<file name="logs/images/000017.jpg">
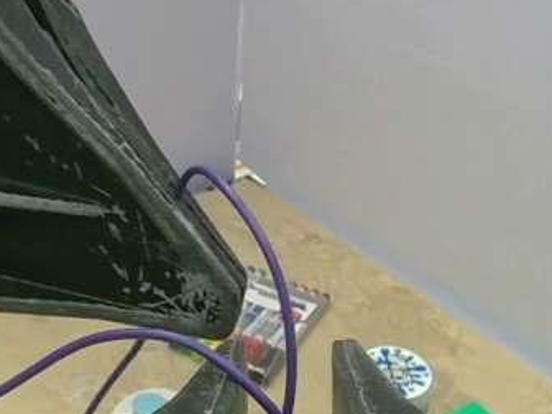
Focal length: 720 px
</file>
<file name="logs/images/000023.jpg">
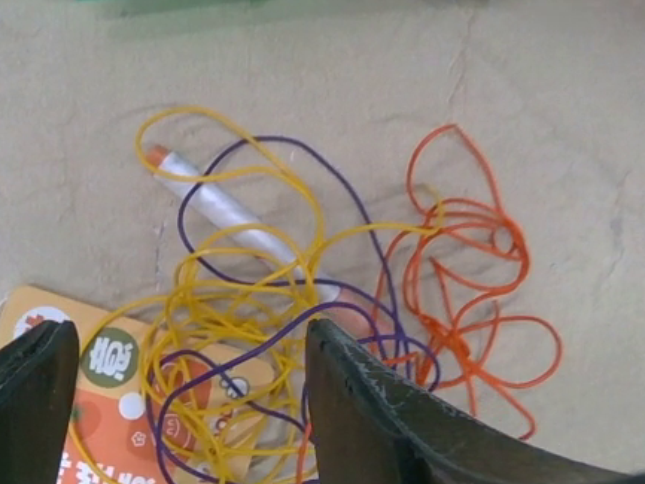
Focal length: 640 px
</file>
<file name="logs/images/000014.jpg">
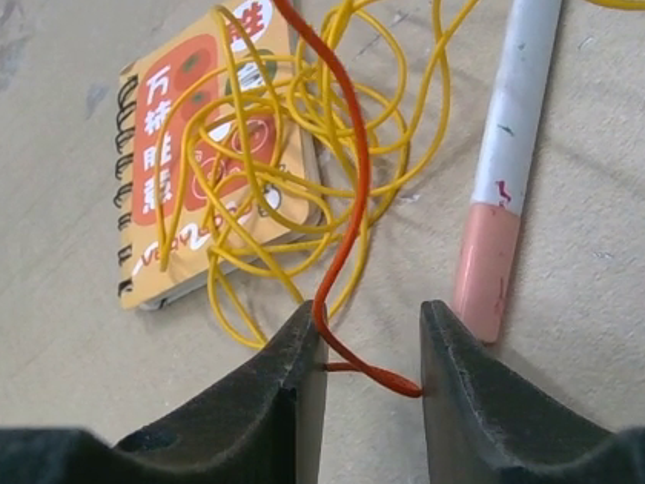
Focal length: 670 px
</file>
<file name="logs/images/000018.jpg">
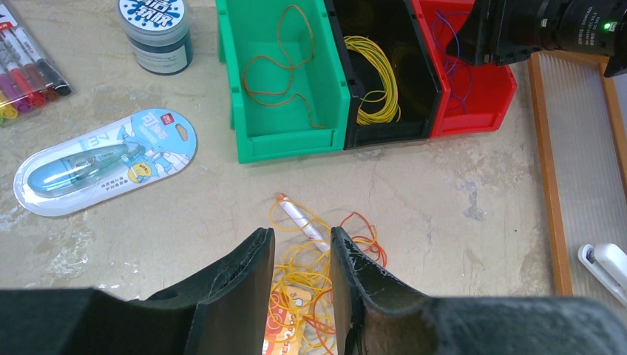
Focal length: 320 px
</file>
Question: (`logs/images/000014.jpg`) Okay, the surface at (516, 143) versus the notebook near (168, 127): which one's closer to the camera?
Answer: The surface at (516, 143).

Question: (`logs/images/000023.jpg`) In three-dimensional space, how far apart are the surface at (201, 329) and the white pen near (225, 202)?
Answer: 5.1 cm.

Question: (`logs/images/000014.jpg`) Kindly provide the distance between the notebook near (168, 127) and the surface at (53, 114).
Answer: 11.9 cm.

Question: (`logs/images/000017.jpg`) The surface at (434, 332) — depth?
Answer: 67.9 cm.

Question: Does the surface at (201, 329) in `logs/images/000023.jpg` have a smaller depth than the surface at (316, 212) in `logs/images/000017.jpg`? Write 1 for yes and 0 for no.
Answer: 1

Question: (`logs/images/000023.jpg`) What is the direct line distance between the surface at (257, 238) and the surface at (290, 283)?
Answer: 2.3 cm.

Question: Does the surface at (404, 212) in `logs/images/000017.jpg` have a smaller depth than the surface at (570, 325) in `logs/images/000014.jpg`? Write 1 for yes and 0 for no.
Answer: 0

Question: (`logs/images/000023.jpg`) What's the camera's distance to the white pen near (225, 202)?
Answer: 25.3 cm.

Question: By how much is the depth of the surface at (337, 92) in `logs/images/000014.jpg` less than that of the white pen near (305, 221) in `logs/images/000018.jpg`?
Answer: 15.6 cm.

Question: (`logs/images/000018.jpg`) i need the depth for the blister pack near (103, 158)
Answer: 30.8 cm.

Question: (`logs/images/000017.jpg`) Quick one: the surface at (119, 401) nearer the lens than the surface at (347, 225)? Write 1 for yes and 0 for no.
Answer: 1

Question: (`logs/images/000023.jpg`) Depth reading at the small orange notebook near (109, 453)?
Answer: 22.4 cm.

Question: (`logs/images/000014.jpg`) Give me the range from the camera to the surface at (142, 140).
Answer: 24.8 cm.

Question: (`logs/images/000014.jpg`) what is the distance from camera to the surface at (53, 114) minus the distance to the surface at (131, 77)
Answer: 6.3 cm.

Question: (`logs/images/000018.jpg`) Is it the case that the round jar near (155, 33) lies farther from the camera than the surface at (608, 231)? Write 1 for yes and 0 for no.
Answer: 0

